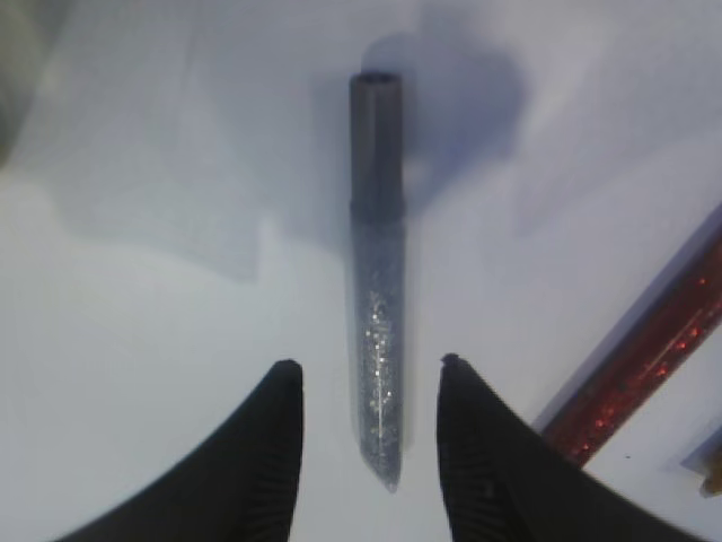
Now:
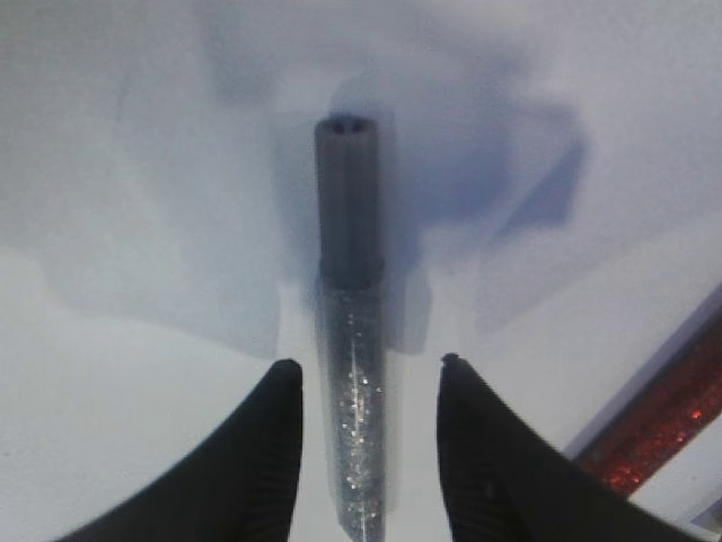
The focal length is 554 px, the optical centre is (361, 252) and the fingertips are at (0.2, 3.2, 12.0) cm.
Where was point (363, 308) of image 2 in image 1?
[386, 242]
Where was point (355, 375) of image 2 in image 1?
[378, 305]
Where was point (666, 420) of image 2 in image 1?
[653, 353]
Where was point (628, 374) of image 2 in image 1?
[632, 299]
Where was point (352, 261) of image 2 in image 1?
[378, 197]
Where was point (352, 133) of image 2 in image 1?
[382, 84]
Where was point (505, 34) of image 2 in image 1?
out of view
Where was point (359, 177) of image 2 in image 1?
[387, 121]
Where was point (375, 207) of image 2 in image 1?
[399, 148]
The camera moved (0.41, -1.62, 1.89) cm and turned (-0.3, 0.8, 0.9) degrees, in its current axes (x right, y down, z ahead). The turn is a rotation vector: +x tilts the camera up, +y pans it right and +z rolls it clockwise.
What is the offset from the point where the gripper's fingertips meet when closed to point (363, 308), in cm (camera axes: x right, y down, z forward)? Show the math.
Same point in image 1: (386, 242)
Lens distortion: small
With the camera's turn undone = (386, 242) rotated by (0.3, -0.8, -0.9) degrees = (378, 239)
Shift in y = 239 − 308 = -69 px
Pixels from centre = 239 − 252 = -13 px
Depth = (focal length × move down − pixels from centre × move ahead) / shift = (554 × (-1.62) − (-13) × 1.89) / (-69) = (-897.48 − (-24.57)) / (-69) = -872.91 / (-69) = 12.7 cm
Right of the camera = (x − centre x) × depth / focal length = (363 − 361) × 12.7 / 554 = 0.0 cm
Down from the camera = (y − centre y) × depth / focal length = (308 − 252) × 12.7 / 554 = 1.3 cm
From the fingertips = (right, down, depth) − fingertips = (0.0, 1.3, 12.7) − (0.2, 3.2, 12.0) = (-0.2, -1.9, 0.7) cm
If I closed now, would that point be between the fingertips? maybe
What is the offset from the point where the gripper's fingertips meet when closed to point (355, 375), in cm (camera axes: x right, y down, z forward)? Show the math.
Same point in image 1: (378, 305)
Lens distortion: small
With the camera's turn undone = (378, 305) rotated by (0.3, -0.8, -0.9) degrees = (371, 302)
Shift in y = 302 − 375 = -73 px
Pixels from centre = 302 − 252 = 50 px
Depth = (focal length × move down − pixels from centre × move ahead) / shift = (554 × (-1.62) − 50 × 1.89) / (-73) = (-897.48 − 94.5) / (-73) = -991.98 / (-73) = 13.6 cm
Right of the camera = (x − centre x) × depth / focal length = (355 − 361) × 13.6 / 554 = -0.1 cm
Down from the camera = (y − centre y) × depth / focal length = (375 − 252) × 13.6 / 554 = 3.0 cm
From the fingertips = (right, down, depth) − fingertips = (-0.1, 3.0, 13.6) − (0.2, 3.2, 12.0) = (-0.3, -0.2, 1.6) cm
If I closed now, would that point be between the fingertips? no
